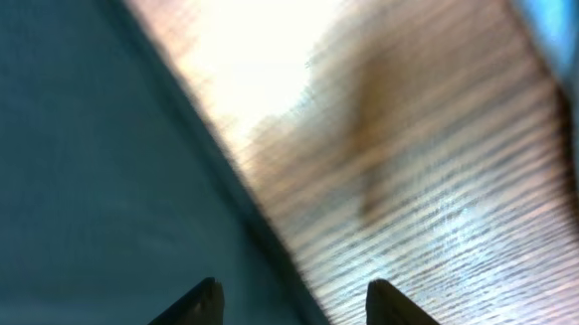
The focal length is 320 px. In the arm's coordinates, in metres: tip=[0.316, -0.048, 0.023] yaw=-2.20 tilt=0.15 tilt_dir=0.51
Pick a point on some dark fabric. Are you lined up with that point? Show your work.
Dark fabric: at (111, 224)
Where the gripper would land: (304, 242)
Gap right in the picture ≈ -0.079 m
Gap up in the picture ≈ 0.002 m
Picture right, in the arm's axes = (cos(yaw), sin(yaw)) = (cos(-2.20), sin(-2.20)) = (-0.589, -0.808)
Picture up, in the arm's axes = (-sin(yaw), cos(yaw)) = (0.808, -0.589)
Move = gap right × picture right + gap up × picture up = -0.079 × (-0.589, -0.808) + 0.002 × (0.808, -0.589) = (0.048, 0.063) m
Goal = tip + move = (0.316, -0.048) + (0.048, 0.063) = (0.364, 0.015) m
Distance to move = √(0.048² + 0.063²) = 0.079 m
Lined up (within 0.02 m)? 0.079 ≥ 0.02, so no
